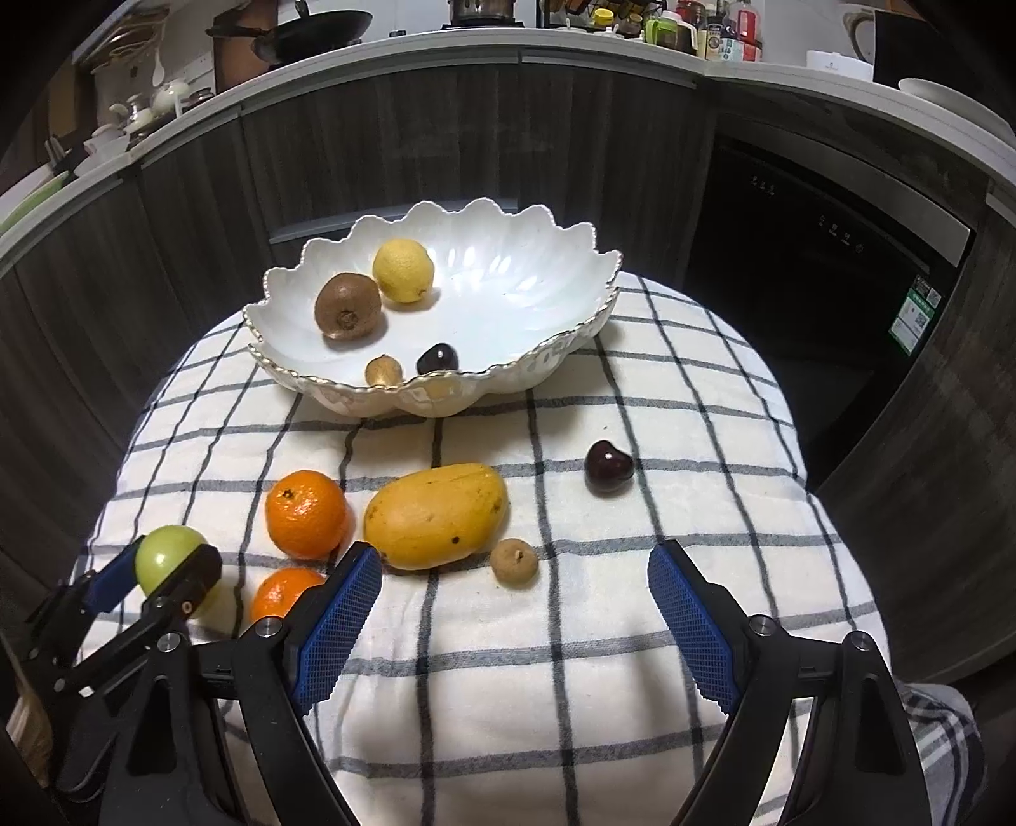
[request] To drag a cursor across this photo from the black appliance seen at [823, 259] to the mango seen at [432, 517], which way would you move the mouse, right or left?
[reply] left
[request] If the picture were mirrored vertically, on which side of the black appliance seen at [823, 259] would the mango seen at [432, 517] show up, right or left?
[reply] left
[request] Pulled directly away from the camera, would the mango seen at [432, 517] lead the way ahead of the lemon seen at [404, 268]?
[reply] no
